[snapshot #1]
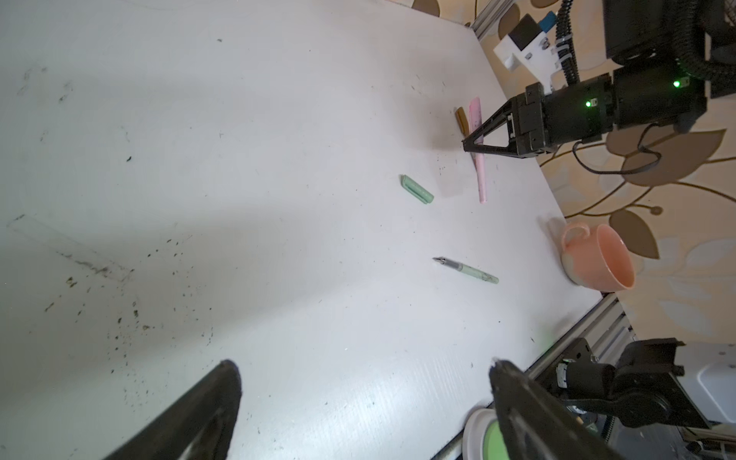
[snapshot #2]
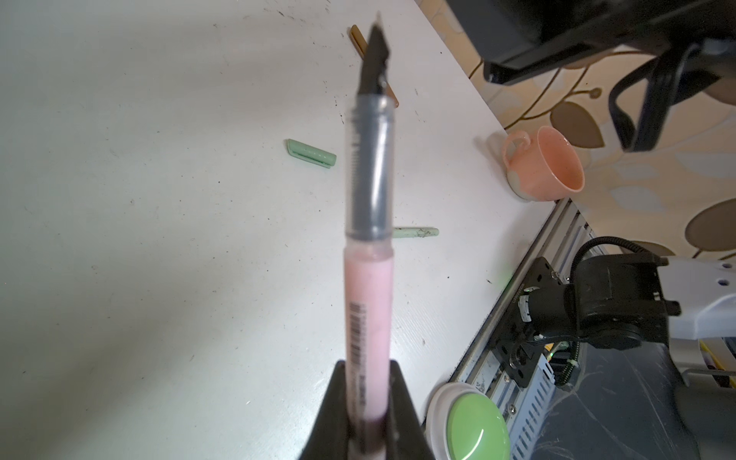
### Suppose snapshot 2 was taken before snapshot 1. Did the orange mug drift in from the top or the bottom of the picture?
the top

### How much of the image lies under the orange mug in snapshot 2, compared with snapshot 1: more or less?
more

